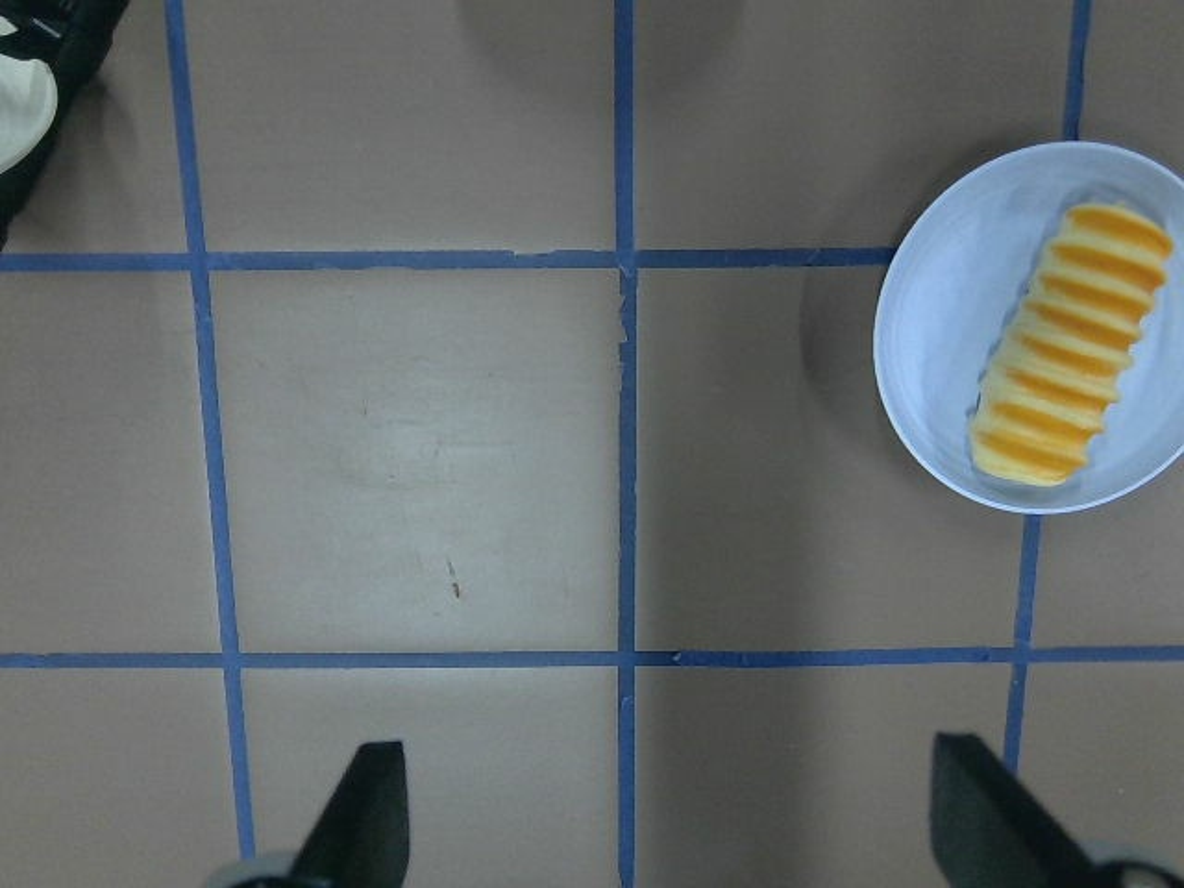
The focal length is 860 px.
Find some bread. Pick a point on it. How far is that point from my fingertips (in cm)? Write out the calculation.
Where the fingertips would meet: pixel (663, 754), depth ≈ 16.0 cm
Bread: pixel (1072, 341), depth ≈ 44.5 cm
Ahead = object depth − fingertip depth = 44.5 − 16.0 = 28.5 cm
Right of the fingertips ≈ 23.4 cm
Down from the fingertips ≈ -11.1 cm
Straight-line distance = √(ahead² + right² + down²) = √(28.5² + 23.4² + (-11.1)²) = 38.5 cm
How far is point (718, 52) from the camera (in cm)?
45.7
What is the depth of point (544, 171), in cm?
46.9
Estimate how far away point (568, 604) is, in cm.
51.7
